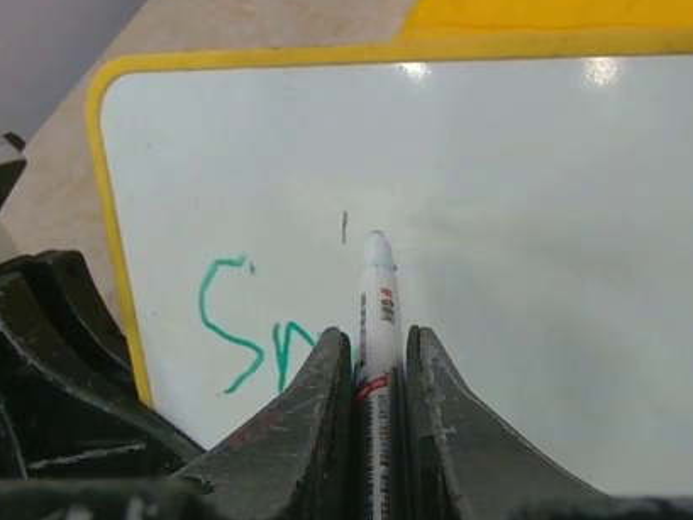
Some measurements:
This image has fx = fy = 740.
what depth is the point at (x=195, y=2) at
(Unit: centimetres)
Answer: 75.3 cm.
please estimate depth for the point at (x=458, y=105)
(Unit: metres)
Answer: 0.209 m.
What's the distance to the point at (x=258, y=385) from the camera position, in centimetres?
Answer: 28.4 cm.
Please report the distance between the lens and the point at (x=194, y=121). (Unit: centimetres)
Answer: 25.4 cm.
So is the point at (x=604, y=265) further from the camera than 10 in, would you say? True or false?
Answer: False.
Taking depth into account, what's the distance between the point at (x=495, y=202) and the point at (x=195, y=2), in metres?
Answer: 0.624 m.
